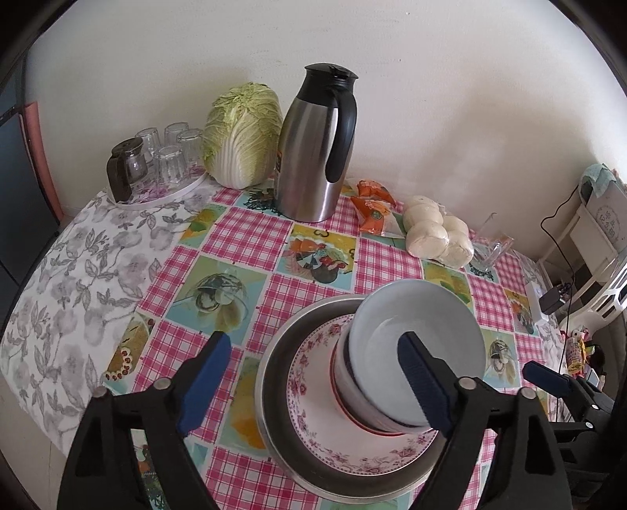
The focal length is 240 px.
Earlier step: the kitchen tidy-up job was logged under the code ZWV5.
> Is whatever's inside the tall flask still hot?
Can't tell from a photo.
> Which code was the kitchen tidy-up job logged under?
The kitchen tidy-up job was logged under the code ZWV5.
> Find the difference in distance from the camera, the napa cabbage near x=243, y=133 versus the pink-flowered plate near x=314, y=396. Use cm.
12.0 cm
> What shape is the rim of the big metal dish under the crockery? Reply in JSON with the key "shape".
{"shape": "round"}
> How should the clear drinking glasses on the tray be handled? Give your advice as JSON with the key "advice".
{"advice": "Grip each one gently and lift it straight up so it doesn't knock against its neighbours."}
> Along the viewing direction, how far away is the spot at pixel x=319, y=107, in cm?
28.4 cm
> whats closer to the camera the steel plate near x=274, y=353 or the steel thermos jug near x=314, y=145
The steel plate
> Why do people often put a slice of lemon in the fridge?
People often do it to help freshen the air and cut down on unpleasant smells.
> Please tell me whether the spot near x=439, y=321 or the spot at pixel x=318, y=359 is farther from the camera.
The spot at pixel x=318, y=359
